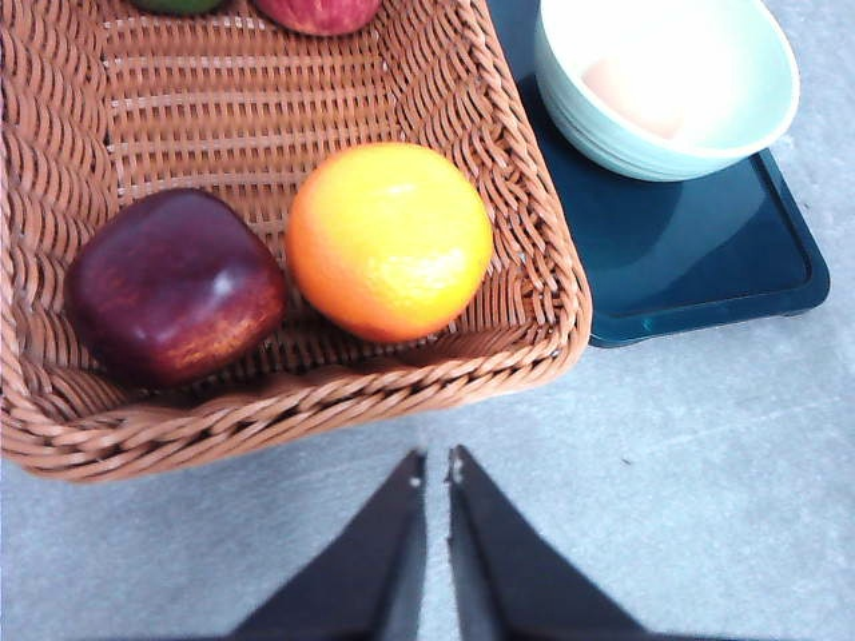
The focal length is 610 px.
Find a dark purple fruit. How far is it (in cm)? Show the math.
Location: (177, 290)
Endpoints: (98, 358), (247, 226)
Size in pixels = sqrt((247 - 98)^2 + (358 - 226)^2) = 199 px
Physical size: about 6.1 cm
Distance from the camera = focal length * physical size / size in pixels = 610 * 6.1 / 199 = 18.7 cm
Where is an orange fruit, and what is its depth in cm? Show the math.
Location: (390, 233)
Endpoints: (308, 179), (469, 300)
Size in pixels = sqrt((469 - 308)^2 + (300 - 179)^2) = 201 px
Physical size: about 7.3 cm
Distance from the camera = focal length * physical size / size in pixels = 610 * 7.3 / 201 = 22.2 cm
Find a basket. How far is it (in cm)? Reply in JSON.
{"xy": [128, 103], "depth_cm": 26.7}
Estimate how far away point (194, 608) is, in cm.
21.4
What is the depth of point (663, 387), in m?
0.295
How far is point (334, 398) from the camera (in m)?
0.187
